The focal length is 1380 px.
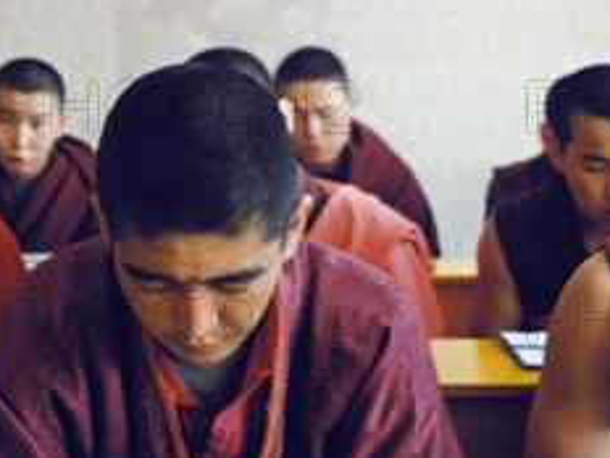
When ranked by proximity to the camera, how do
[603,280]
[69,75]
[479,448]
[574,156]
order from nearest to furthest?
[603,280]
[479,448]
[574,156]
[69,75]

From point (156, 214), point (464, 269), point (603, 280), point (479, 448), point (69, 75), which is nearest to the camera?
point (156, 214)

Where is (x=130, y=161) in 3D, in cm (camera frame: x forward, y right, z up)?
(167, -21, 8)

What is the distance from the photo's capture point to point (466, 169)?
254 inches

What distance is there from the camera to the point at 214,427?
187 cm

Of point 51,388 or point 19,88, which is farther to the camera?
point 19,88

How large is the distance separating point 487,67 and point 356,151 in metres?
1.29

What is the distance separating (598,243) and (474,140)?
2914 millimetres

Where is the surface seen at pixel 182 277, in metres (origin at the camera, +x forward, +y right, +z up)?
(1.66, -0.15, -0.06)

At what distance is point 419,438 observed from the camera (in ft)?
6.26

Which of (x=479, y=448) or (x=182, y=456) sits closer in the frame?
(x=182, y=456)

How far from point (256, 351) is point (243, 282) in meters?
0.20

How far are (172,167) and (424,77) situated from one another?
485 cm

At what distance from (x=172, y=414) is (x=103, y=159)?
0.37m

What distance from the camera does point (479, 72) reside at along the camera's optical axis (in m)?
6.39

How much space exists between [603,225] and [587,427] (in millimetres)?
1452

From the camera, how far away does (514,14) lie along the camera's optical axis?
6372 millimetres

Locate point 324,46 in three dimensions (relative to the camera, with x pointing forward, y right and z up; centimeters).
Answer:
(640, 9, 85)

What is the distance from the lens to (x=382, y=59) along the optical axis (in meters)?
6.39

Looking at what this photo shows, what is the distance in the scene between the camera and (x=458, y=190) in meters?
6.46

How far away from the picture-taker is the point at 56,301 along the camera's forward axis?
6.30 ft

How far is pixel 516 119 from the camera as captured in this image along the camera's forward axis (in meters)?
6.42
